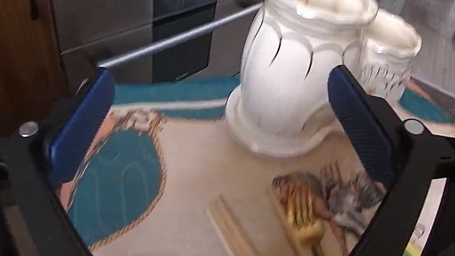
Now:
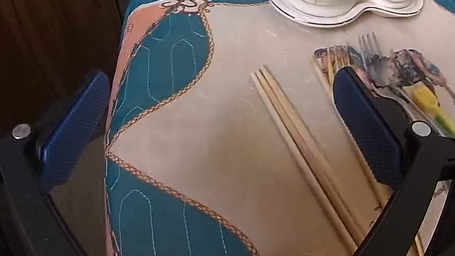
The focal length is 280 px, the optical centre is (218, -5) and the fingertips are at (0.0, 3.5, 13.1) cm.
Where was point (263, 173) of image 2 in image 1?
out of view
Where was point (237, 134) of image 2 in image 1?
out of view
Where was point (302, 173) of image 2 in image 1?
out of view
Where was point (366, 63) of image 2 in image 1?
[326, 190]
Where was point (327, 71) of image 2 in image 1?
[286, 202]
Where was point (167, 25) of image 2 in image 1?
[115, 145]
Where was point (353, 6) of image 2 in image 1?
[318, 131]
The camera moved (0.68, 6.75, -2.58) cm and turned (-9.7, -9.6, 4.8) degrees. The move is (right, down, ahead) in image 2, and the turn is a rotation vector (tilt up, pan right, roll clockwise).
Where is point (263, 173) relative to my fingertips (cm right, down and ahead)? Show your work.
Same point in image 1: out of view, so can't triangulate
Estimated depth ≈ 14.7 cm
Right of the camera ≈ 2.8 cm
Down from the camera ≈ 11.1 cm
Offset = (right, down, depth) − fingertips = (2.8, 11.1, 14.7) − (0.0, 3.5, 13.1) = (2.8, 7.6, 1.6) cm
Would closing now pinch that exact spot? no
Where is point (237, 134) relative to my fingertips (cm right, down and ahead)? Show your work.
Same point in image 1: out of view, so can't triangulate
Estimated depth ≈ 17.3 cm
Right of the camera ≈ 1.3 cm
Down from the camera ≈ 9.5 cm
Offset = (right, down, depth) − fingertips = (1.3, 9.5, 17.3) − (0.0, 3.5, 13.1) = (1.3, 6.0, 4.2) cm
Would closing now pinch that exact spot? no
